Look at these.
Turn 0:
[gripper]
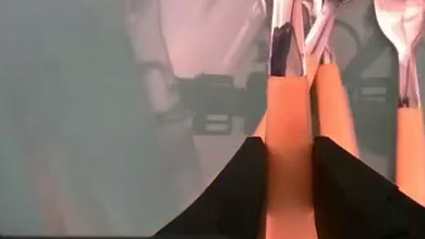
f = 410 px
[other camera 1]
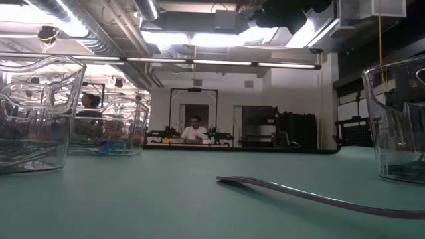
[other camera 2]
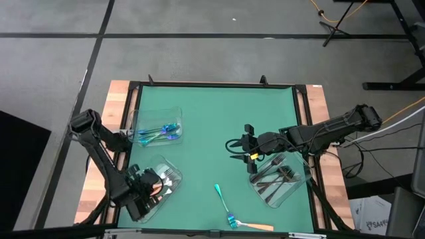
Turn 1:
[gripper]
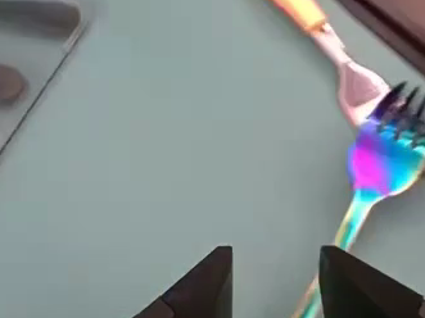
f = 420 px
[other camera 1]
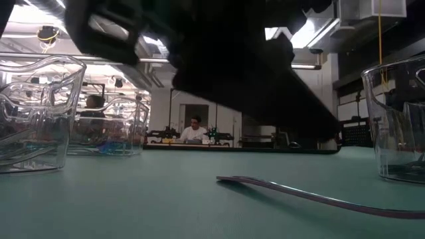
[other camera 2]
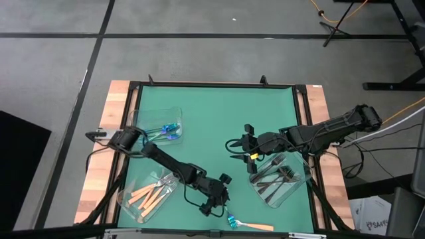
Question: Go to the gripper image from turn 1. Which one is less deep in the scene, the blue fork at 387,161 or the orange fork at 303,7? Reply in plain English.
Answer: The blue fork is nearer.

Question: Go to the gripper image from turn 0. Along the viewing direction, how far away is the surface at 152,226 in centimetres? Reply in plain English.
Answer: Roughly 22 centimetres.

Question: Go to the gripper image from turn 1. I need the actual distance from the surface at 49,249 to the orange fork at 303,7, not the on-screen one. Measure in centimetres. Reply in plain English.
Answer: Just about 16 centimetres.

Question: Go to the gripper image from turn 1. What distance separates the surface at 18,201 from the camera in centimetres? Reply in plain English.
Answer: Roughly 17 centimetres from the viewpoint.

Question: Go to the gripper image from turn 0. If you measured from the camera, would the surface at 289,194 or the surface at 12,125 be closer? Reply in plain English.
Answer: The surface at 289,194 is nearer.

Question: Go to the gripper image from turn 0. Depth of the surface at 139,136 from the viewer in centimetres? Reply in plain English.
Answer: Estimated at 21 centimetres.

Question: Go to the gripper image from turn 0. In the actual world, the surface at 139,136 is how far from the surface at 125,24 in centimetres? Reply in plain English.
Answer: Close to 6 centimetres.

